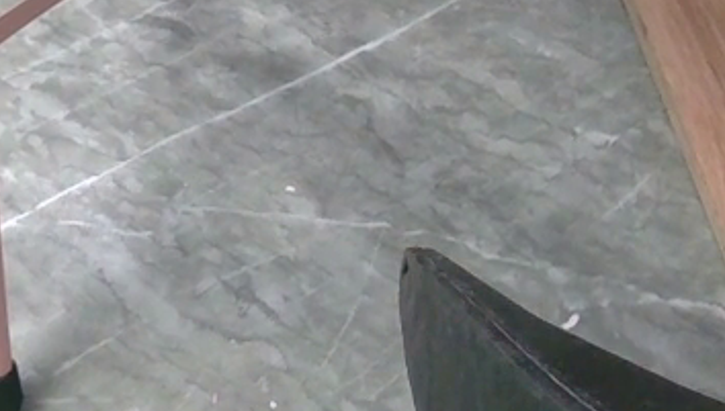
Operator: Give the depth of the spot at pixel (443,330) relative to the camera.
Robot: 12.5 cm
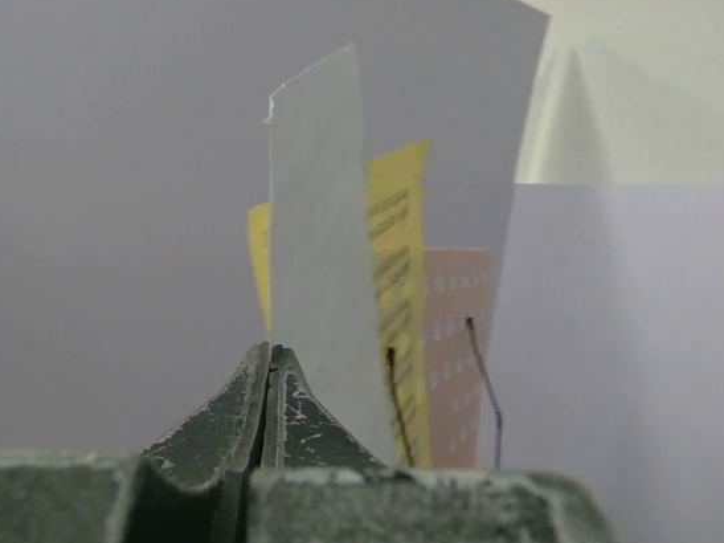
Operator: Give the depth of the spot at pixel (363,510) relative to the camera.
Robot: 3.2 cm
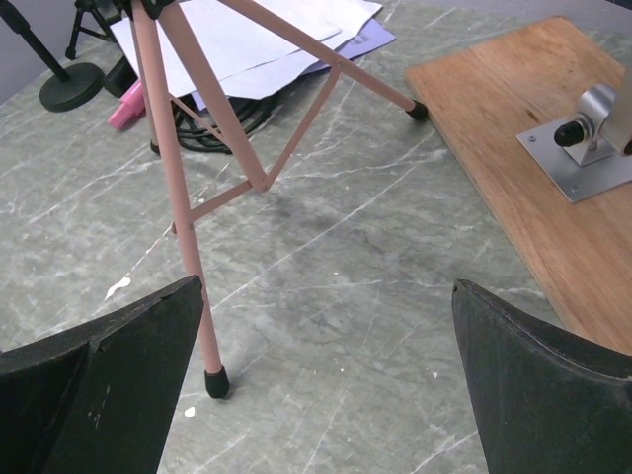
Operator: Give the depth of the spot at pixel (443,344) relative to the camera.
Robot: 36.1 cm
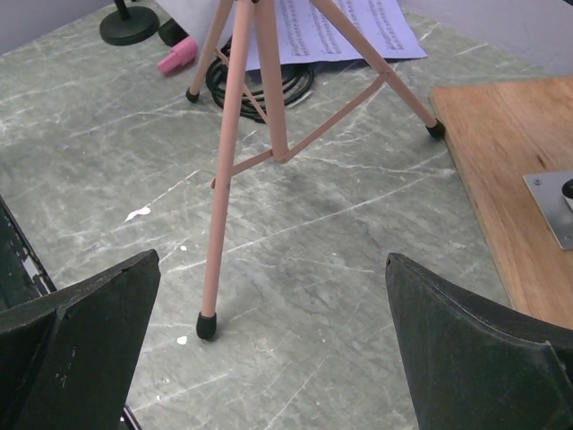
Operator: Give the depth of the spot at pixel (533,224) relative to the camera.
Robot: 41.8 cm
